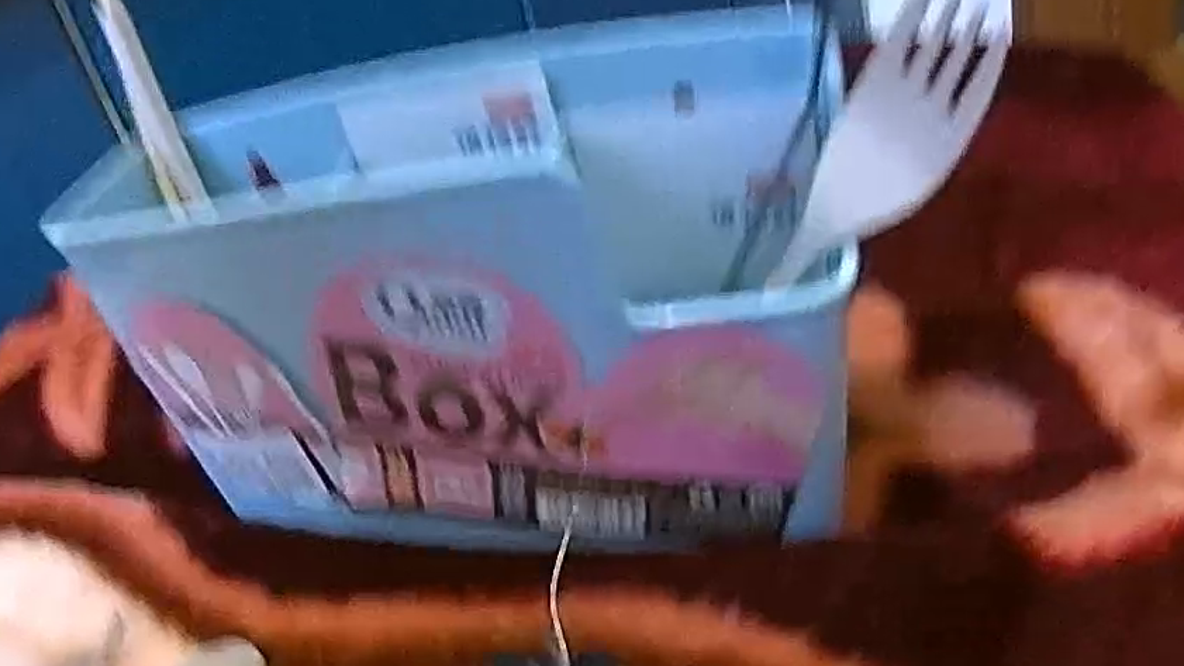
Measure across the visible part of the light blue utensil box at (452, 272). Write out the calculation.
True size ≈ 12.9 cm
Endpoints: (432, 51), (477, 547)
Size in pixels = sqrt((477 - 432)^2 + (547 - 51)^2) = 498 px
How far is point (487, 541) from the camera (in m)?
0.225
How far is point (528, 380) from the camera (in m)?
0.183
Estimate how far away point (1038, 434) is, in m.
0.216
